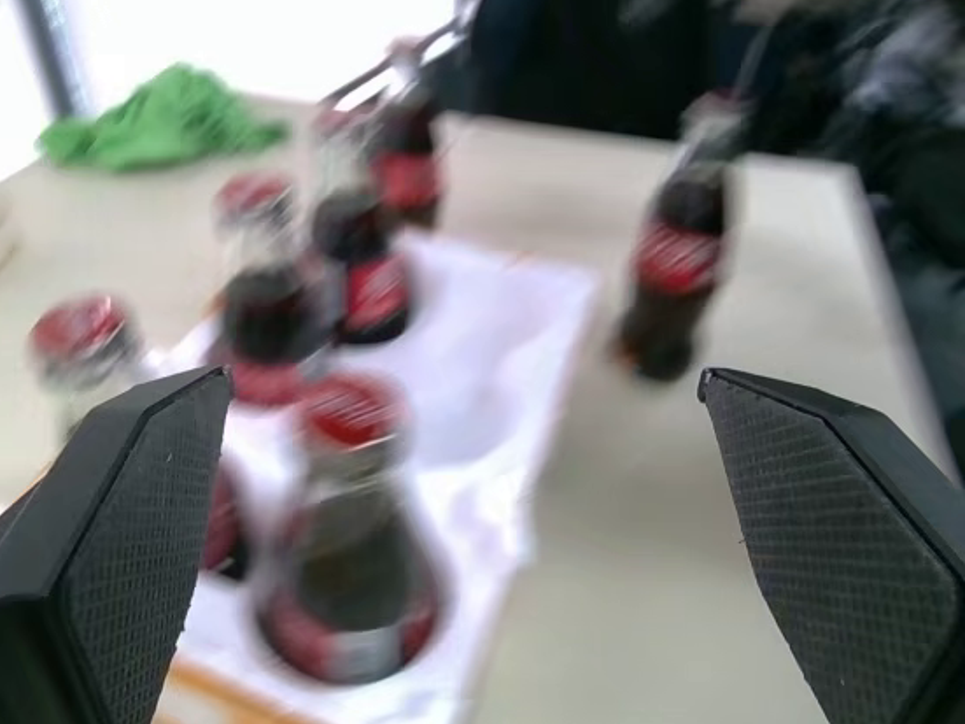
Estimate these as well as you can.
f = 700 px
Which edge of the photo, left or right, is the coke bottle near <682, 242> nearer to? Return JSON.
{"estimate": "right"}
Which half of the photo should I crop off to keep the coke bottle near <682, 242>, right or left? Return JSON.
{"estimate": "left"}
